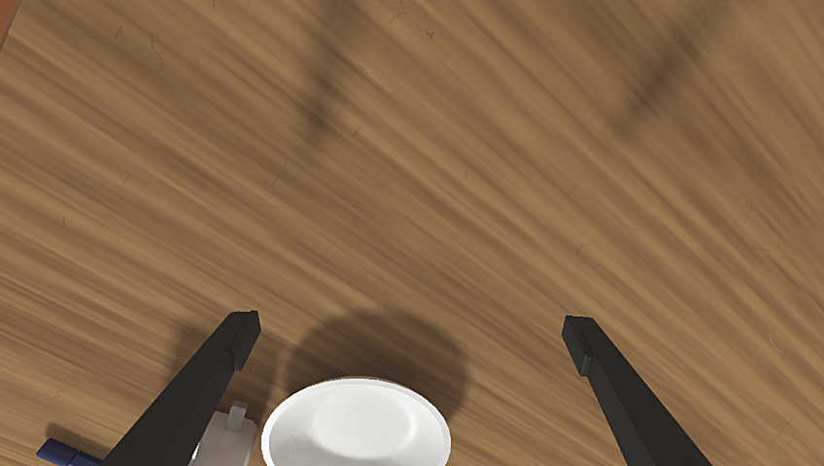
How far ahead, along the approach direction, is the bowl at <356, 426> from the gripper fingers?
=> 3.0 centimetres.
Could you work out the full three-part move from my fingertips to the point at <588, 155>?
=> Right: 6.2 centimetres, up: 4.2 centimetres and forward: 4.1 centimetres.
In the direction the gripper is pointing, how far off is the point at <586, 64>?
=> 4.1 centimetres.
